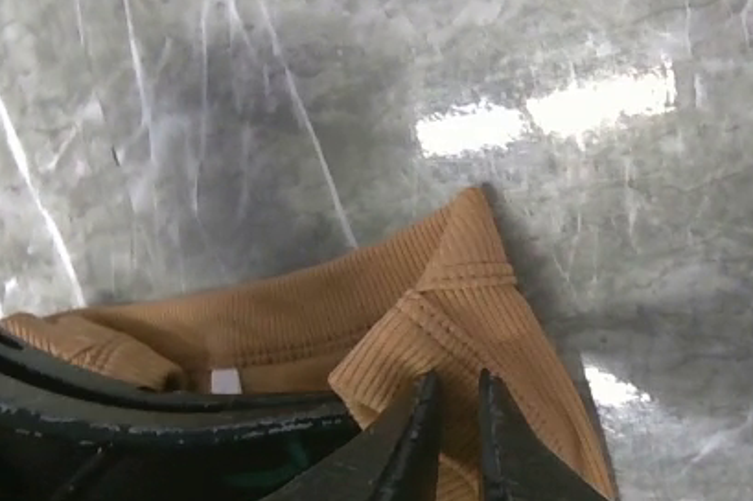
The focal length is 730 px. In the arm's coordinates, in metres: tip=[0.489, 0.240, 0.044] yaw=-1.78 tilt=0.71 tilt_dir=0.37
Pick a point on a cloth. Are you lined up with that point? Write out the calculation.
Cloth: pixel (424, 301)
Where the gripper would land if lowered straight down: (458, 390)
Gap right in the image ≈ -0.009 m
Gap up in the image ≈ 0.018 m
Image right, in the arm's axes = (cos(yaw), sin(yaw)) = (cos(-1.78), sin(-1.78)) = (-0.208, -0.978)
Image up, in the arm's axes = (-sin(yaw), cos(yaw)) = (0.978, -0.208)
Move = gap right × image right + gap up × image up = -0.009 × (-0.208, -0.978) + 0.018 × (0.978, -0.208) = (0.019, 0.005) m
Target = tip + move = (0.489, 0.240) + (0.019, 0.005) = (0.508, 0.245) m
Distance to move = √(0.019² + 0.005²) = 0.01965 m
Lined up (within 0.02 m)? 0.01965 < 0.02, so yes
